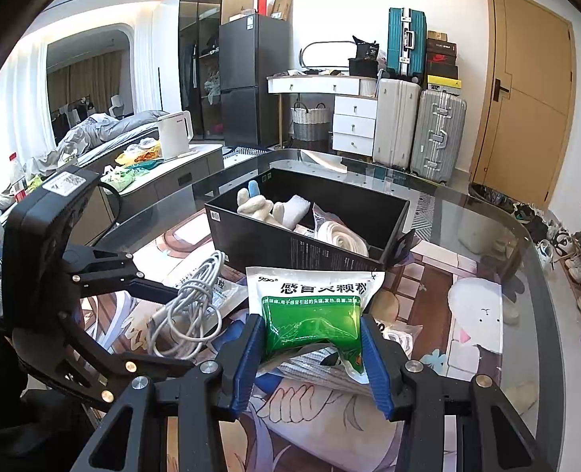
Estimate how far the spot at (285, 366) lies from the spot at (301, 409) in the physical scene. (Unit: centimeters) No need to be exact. I get 3 cm.
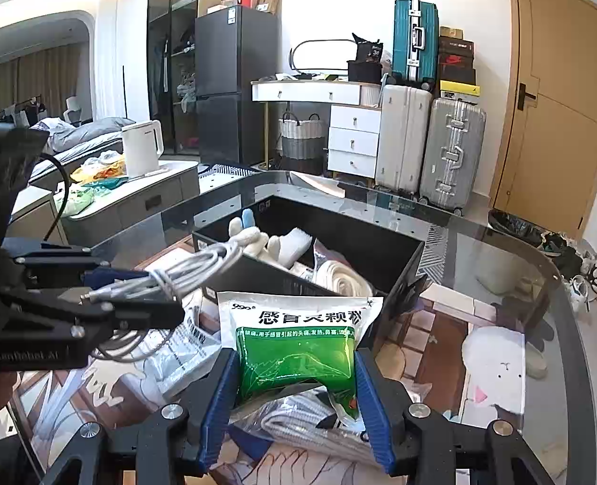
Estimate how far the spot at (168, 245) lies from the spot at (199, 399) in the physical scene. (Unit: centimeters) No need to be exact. I get 34 cm.
